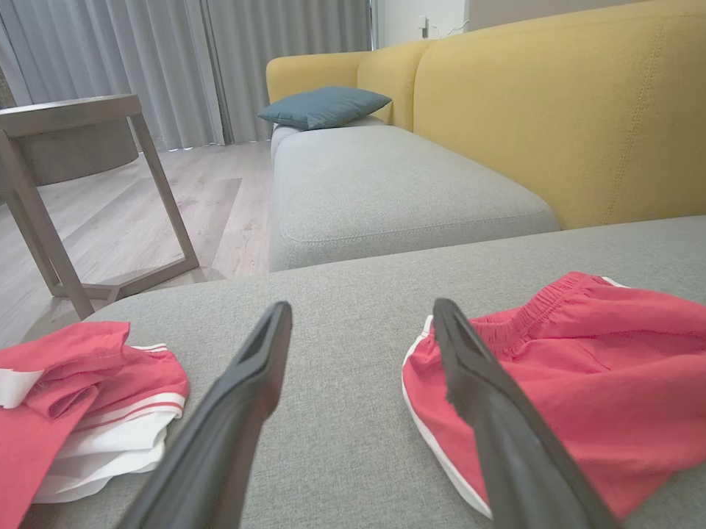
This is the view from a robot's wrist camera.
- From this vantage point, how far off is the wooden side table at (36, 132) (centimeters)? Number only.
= 73.1
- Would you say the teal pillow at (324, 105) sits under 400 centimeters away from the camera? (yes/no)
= Yes
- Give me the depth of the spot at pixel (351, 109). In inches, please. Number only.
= 65.5
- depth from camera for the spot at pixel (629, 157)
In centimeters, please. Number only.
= 60.3
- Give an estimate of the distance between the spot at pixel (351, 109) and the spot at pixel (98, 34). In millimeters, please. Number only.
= 2841
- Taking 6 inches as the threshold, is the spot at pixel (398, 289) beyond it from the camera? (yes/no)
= Yes
